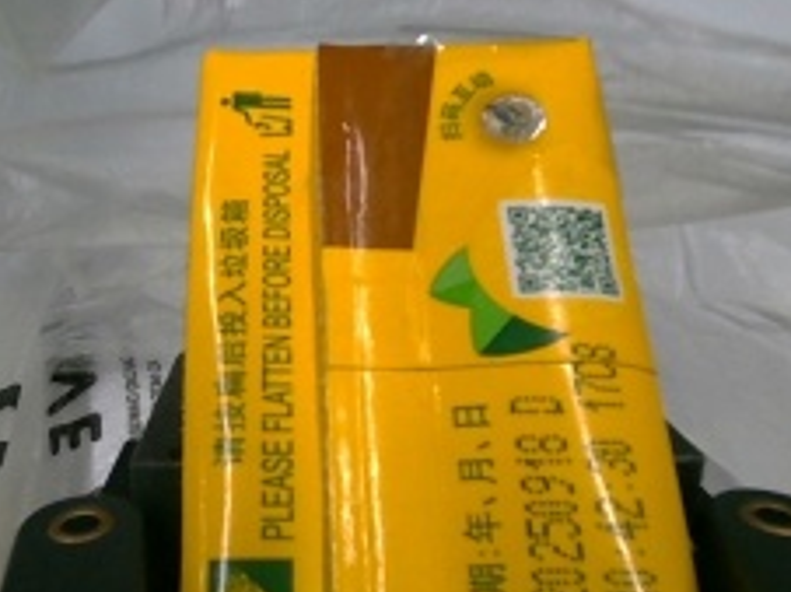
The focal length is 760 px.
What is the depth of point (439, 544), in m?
0.07
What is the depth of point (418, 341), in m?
0.08
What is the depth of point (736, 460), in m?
0.21
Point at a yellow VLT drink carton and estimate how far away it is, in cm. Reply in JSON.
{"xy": [442, 586], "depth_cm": 6.8}
